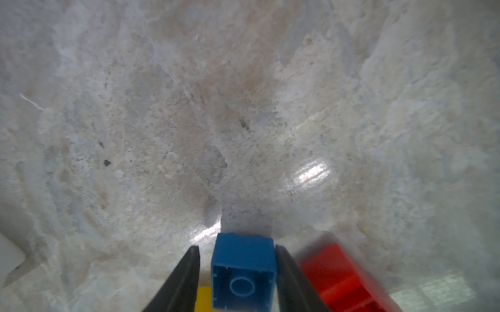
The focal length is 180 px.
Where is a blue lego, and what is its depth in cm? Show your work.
Position in the image: (243, 259)
Edges: (211, 271), (276, 274)
Size in pixels = sqrt((276 - 211)^2 + (274 - 271)^2) = 65 px
Actual size ≈ 3.1 cm
Depth = focal length * actual size / size in pixels = 180 * 3.1 / 65 = 8.6 cm
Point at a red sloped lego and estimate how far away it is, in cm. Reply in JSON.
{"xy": [344, 285], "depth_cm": 8.8}
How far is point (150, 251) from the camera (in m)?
0.116
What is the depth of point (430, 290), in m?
0.107
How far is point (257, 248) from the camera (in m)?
0.091
